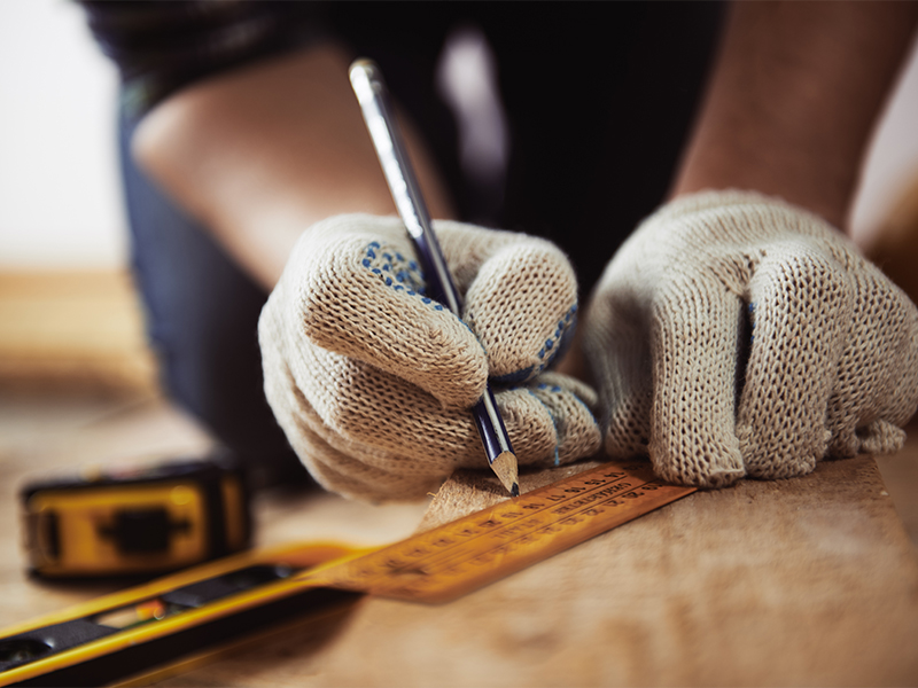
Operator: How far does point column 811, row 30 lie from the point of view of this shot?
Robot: 0.472 m
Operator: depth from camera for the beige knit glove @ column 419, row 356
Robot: 0.296 m
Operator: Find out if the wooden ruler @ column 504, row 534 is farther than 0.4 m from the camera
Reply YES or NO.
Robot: NO
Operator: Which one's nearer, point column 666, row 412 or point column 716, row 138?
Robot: point column 666, row 412
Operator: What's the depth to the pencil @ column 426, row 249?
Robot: 0.332 m
